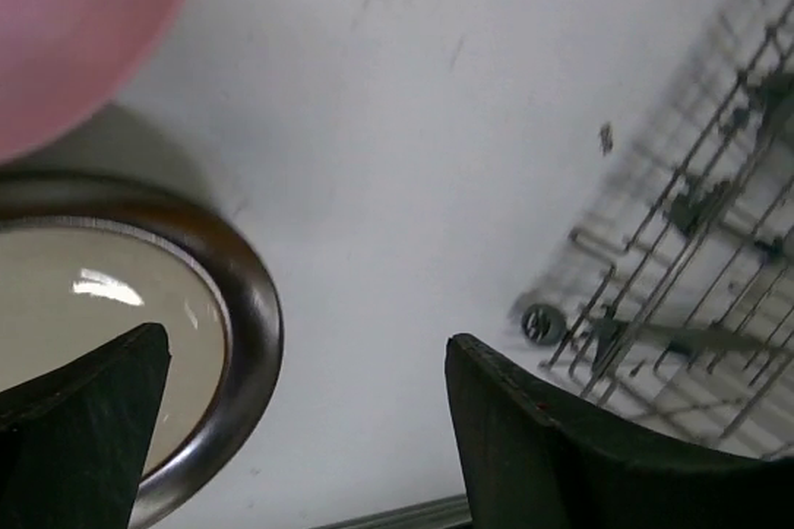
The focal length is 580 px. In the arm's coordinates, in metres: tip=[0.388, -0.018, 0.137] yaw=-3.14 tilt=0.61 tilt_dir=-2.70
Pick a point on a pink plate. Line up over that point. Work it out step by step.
Pink plate: at (6, 27)
Going straight down, the gripper lands at: (175, 189)
Offset right in the picture ≈ -0.039 m
Offset up in the picture ≈ 0.059 m
Picture right, in the arm's axes = (cos(yaw), sin(yaw)) = (cos(-3.14), sin(-3.14)) = (-1.000, -0.002)
Picture up, in the arm's axes = (-sin(yaw), cos(yaw)) = (0.002, -1.000)
Move = offset right × picture right + offset up × picture up = -0.039 × (-1.000, -0.002) + 0.059 × (0.002, -1.000) = (0.039, -0.059) m
New position = tip + move = (0.388, -0.018) + (0.039, -0.059) = (0.427, -0.077) m
Distance to move = √(0.039² + (-0.059)²) = 0.071 m
Already lined up (within 0.02 m)? 0.071 ≥ 0.02, so no
